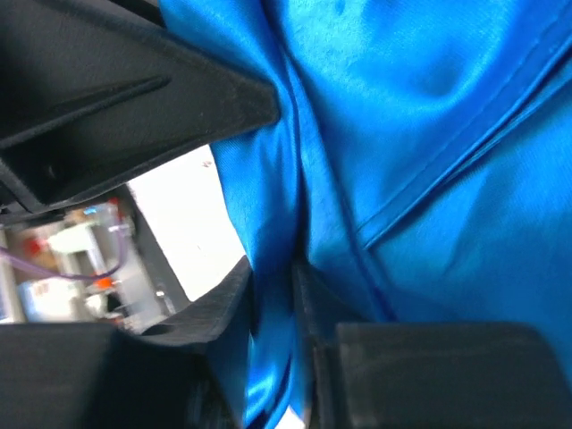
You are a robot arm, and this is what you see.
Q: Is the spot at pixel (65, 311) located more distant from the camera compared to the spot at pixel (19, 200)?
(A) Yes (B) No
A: A
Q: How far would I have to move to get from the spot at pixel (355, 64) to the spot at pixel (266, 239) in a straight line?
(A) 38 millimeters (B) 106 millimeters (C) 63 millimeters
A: C
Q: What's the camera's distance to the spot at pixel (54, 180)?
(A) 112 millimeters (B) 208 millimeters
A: A
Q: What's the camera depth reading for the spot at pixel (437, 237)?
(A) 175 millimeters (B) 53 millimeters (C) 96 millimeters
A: C
